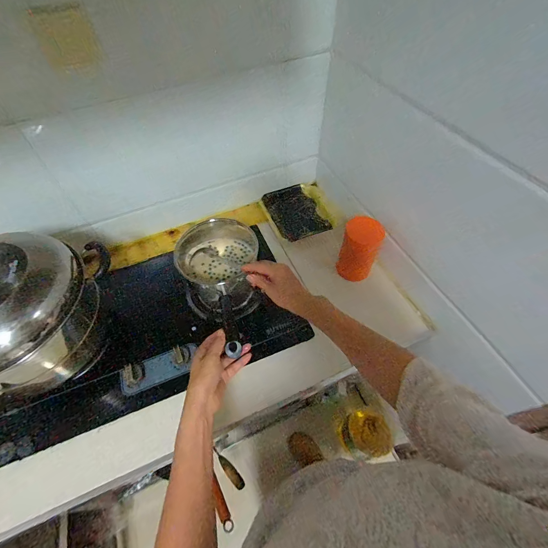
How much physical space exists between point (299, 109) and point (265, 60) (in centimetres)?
15.5

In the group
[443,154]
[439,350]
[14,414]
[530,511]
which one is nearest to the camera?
[530,511]

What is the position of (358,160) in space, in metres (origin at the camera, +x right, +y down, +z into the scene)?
(0.216, -0.297, 0.742)

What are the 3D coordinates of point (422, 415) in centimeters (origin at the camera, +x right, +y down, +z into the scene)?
(17.2, 16.2, 36.7)

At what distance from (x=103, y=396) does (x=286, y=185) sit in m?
0.77

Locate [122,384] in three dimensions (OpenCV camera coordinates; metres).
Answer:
(-0.334, 0.236, 0.652)

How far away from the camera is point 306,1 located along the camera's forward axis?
60.8cm

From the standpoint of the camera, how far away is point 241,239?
0.75 meters

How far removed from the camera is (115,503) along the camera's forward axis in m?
1.07

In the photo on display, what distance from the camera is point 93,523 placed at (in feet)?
3.23

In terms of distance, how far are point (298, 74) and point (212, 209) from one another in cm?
46.8

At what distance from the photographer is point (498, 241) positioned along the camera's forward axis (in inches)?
20.26

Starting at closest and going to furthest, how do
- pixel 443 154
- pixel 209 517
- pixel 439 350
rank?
1. pixel 209 517
2. pixel 443 154
3. pixel 439 350

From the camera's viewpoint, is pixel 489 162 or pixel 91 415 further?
pixel 91 415

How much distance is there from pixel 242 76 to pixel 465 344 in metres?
0.84

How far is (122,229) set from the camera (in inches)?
32.43

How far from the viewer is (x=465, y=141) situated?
1.553ft

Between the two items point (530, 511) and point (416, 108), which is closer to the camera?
point (530, 511)

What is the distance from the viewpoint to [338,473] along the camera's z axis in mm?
400

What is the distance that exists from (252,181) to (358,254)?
44.1 centimetres

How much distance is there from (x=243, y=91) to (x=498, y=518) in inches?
36.08

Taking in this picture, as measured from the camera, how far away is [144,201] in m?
0.84

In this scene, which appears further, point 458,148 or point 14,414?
point 14,414
